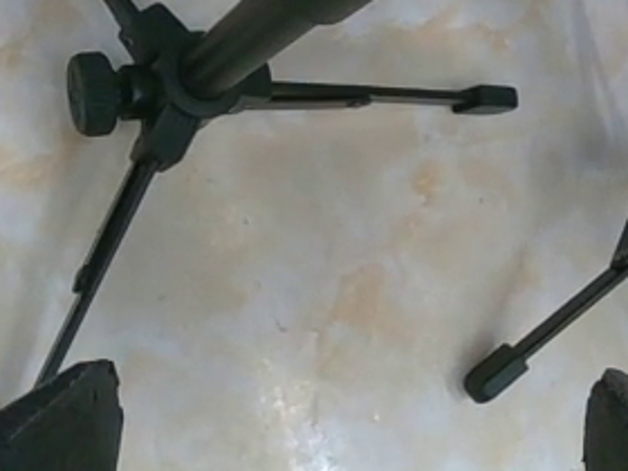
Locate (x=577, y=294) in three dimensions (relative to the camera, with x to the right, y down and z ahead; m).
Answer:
(0.090, 0.020, 0.326)

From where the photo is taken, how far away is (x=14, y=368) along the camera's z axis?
0.886 feet

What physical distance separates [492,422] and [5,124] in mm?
185

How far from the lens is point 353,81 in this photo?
32.2cm

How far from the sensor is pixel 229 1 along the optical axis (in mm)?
307

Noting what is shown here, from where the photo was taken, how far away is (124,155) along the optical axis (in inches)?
11.37

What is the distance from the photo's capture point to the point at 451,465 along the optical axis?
0.324m

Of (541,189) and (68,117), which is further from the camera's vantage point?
(541,189)

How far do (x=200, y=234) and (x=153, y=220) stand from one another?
0.015 m

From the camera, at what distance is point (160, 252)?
0.290 m

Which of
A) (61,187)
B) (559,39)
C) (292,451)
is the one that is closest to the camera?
(61,187)

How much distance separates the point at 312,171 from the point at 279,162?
12 mm

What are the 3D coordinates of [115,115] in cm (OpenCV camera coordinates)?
(-5.1, -3.1, 25.6)

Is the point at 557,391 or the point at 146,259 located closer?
the point at 146,259

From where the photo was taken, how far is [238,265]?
300 millimetres

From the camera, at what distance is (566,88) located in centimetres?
35.9

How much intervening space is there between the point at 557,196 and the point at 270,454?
0.466 feet

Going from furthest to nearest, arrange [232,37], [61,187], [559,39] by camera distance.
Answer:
[559,39], [61,187], [232,37]

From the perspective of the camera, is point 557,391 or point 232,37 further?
point 557,391

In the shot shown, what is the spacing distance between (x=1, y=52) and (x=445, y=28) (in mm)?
149

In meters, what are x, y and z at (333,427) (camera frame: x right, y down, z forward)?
(0.006, 0.061, 0.308)

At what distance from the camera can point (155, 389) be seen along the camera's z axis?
0.938ft

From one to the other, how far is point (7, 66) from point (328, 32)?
0.337 feet
